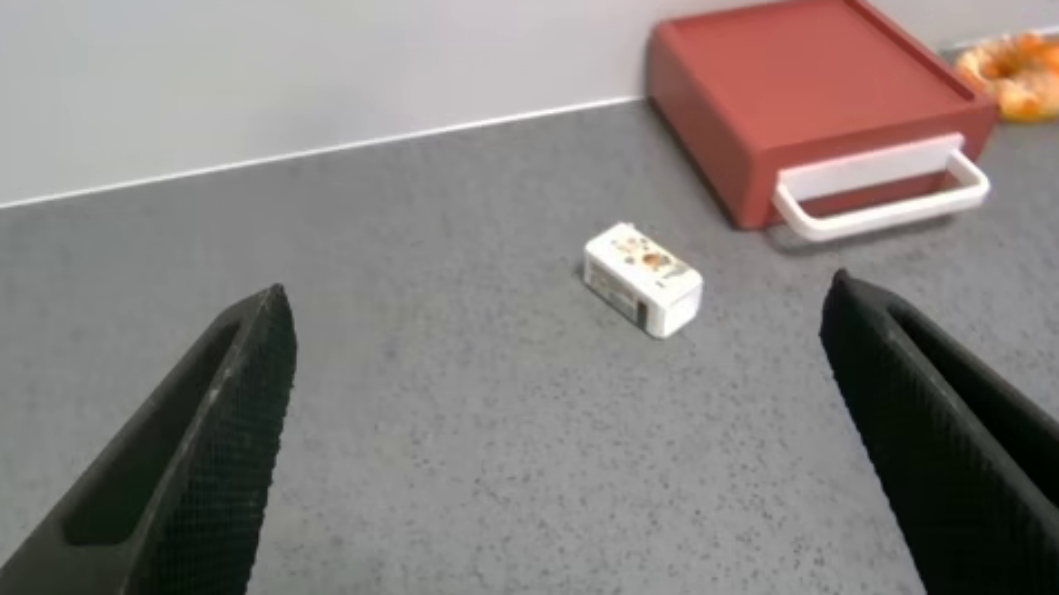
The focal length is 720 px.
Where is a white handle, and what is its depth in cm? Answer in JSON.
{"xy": [915, 159], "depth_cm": 54.0}
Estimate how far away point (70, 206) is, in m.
0.674
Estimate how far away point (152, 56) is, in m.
0.609
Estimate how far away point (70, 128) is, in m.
0.639
